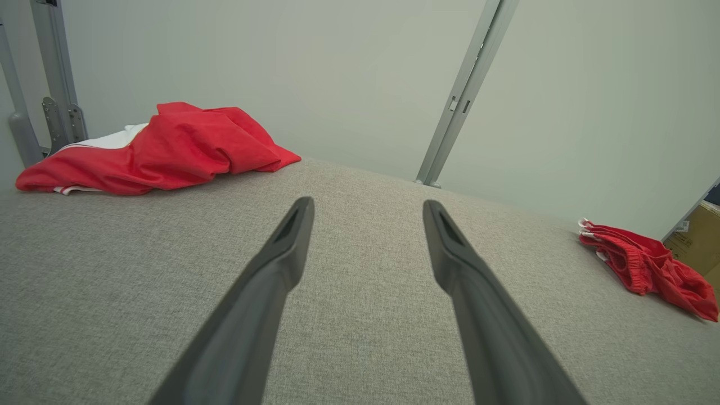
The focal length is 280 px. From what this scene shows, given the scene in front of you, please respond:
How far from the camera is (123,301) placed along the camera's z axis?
19.1 centimetres

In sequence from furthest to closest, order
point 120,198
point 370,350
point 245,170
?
point 245,170 > point 120,198 > point 370,350

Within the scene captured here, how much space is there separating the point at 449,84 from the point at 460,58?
60 millimetres

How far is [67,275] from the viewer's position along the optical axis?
7.62 inches

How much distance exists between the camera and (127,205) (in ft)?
0.864

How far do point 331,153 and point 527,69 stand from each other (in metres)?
0.536

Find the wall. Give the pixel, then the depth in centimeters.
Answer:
(337, 84), 63.8 centimeters

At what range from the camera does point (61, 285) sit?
187mm

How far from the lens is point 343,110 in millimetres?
675

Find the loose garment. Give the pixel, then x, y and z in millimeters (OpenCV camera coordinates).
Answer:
(169, 145), at (-196, -50, 277)

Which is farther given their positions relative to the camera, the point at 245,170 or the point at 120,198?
the point at 245,170

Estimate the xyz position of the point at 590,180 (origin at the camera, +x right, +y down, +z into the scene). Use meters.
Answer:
(0.711, -0.044, 0.816)

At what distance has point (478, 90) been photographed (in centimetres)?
69.0

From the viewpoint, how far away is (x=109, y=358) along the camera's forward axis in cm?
16.2

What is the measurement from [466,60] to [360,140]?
1.049 feet

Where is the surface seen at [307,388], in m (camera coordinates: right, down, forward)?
(-0.034, 0.130, 0.180)

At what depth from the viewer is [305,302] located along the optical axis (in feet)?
0.746

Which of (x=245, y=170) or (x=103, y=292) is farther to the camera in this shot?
(x=245, y=170)
